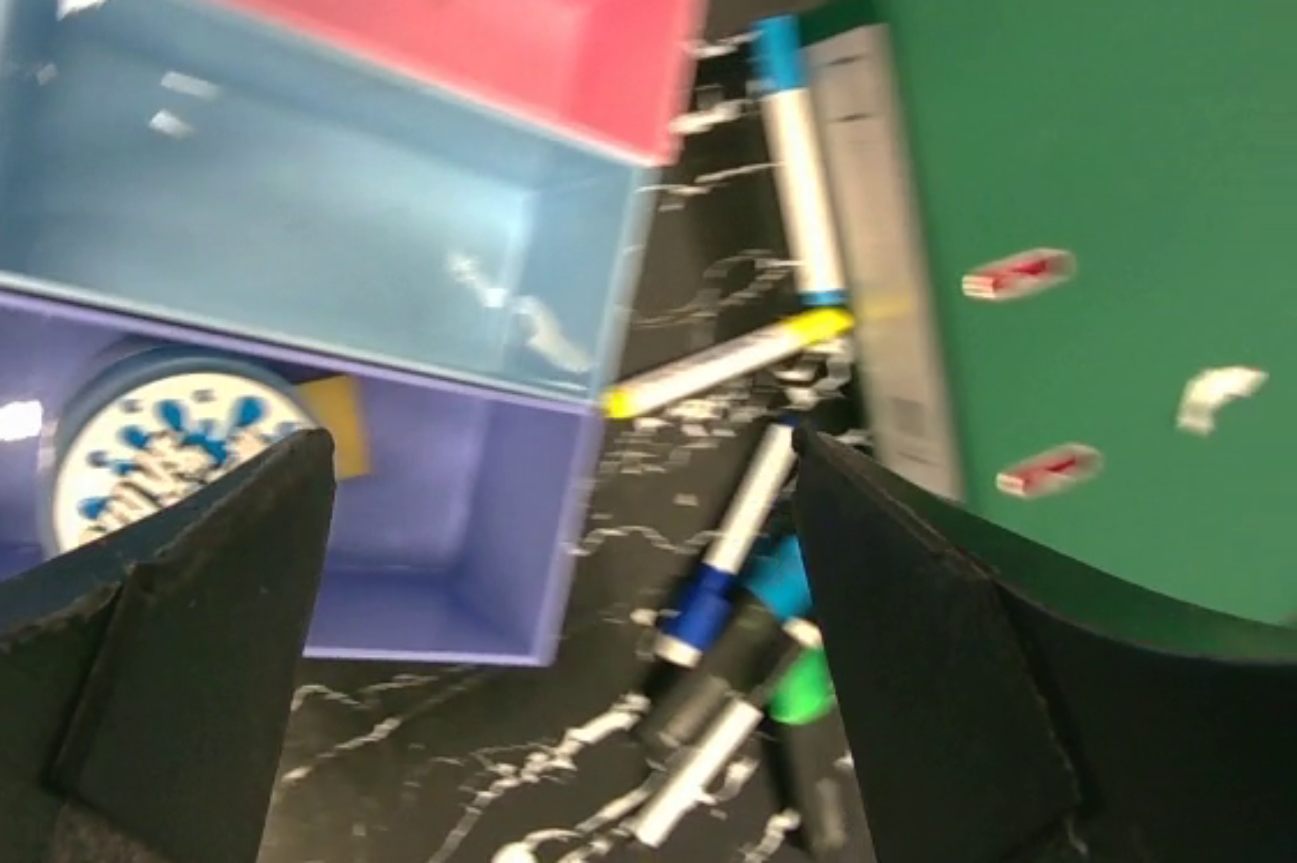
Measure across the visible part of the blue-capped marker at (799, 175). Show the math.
Real size: about 12.3 cm
Opposite edges: (769, 18), (825, 306)
Size in the image = sqrt((825 - 769)^2 + (306 - 18)^2) = 293 px
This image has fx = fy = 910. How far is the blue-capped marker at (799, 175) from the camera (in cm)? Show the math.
Depth = focal length * real size / size in the image = 910 * 12.3 / 293 = 38.2 cm
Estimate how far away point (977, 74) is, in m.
0.328
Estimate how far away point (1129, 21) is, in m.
0.349
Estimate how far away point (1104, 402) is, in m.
0.360
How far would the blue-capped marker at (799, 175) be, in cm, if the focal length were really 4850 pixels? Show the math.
Depth = focal length * real size / size in the image = 4850 * 12.3 / 293 = 203.6 cm
